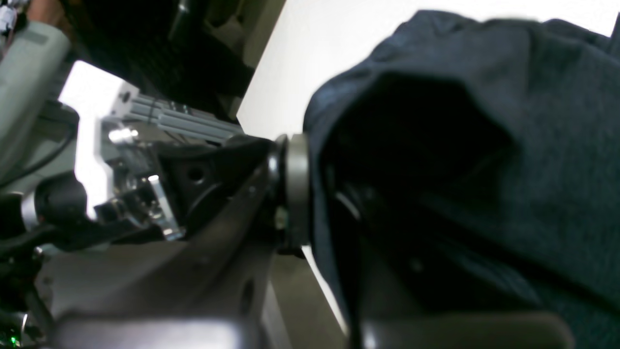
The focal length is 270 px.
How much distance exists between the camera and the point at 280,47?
0.40m

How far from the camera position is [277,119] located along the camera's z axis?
38.2 centimetres

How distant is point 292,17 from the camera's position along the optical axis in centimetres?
38.2

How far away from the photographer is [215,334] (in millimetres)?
36

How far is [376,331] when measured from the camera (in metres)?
0.04

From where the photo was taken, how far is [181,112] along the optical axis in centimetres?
66.8

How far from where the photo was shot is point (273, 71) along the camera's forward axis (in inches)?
15.99

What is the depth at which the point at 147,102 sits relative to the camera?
0.64 meters
